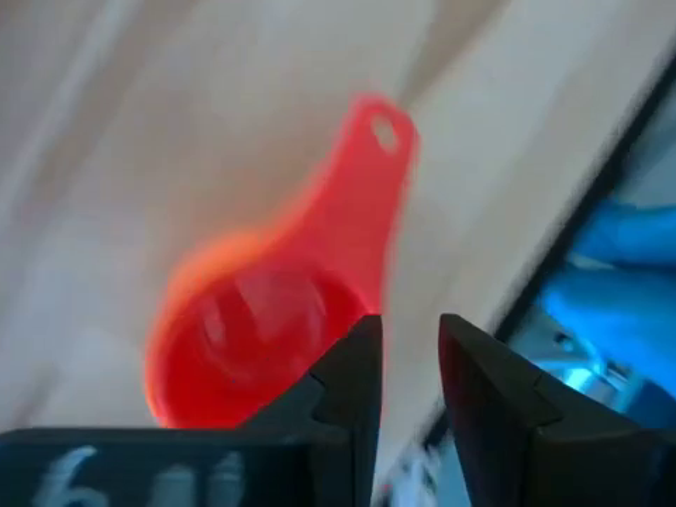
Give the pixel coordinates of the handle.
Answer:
(368, 289)

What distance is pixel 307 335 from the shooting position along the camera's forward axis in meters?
0.199

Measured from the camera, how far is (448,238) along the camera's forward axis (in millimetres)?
237

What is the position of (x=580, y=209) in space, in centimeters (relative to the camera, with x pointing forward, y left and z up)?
(25.9, -14.4, 2.6)

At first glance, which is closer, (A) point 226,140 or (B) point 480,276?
(A) point 226,140

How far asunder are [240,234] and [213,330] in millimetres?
43

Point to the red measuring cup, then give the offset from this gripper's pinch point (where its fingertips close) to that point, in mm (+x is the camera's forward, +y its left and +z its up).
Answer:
(258, 331), offset (86, 52, -13)

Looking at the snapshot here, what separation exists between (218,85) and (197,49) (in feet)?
0.047

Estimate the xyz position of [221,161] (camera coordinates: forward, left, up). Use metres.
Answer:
(0.193, 0.048, 0.038)

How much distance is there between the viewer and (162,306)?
0.202m

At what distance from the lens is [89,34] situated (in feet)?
0.552

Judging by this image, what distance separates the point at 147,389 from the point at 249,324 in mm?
57

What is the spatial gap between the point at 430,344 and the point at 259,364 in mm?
103

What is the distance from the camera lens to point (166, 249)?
197mm

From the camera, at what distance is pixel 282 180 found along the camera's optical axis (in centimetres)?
20.3

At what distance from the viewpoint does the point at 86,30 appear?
168mm

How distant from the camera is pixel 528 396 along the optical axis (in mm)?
64

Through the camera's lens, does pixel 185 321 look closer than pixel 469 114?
Yes

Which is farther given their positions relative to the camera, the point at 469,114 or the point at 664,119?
the point at 664,119
